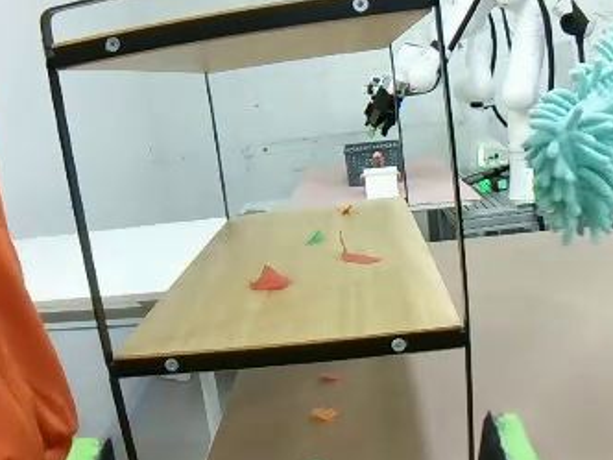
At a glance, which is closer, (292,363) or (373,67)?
(292,363)

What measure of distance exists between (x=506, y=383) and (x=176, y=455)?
1.66 m

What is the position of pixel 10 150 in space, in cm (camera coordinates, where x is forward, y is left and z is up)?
(203.1, 96.9, 27.1)

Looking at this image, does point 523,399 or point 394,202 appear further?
point 394,202

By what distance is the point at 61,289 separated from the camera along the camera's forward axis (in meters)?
1.12

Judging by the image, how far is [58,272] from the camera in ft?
4.07

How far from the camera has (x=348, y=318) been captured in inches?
15.03

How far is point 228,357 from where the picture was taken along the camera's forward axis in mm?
361

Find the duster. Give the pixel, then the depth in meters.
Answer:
[606,121], 0.415 meters

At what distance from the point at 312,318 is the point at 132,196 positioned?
2.92 metres

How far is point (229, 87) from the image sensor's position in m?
3.59

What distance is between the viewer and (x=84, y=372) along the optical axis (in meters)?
2.17

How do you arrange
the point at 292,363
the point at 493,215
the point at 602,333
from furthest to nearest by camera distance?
the point at 493,215
the point at 602,333
the point at 292,363

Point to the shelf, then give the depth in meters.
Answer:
(283, 324), 0.387 meters

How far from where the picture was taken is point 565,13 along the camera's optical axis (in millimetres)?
2310

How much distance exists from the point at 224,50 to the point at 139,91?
3.23 metres

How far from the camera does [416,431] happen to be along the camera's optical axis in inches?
21.57

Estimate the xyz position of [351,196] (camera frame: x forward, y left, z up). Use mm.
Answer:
(2145, -147, 108)

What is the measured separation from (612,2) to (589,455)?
3.70 metres
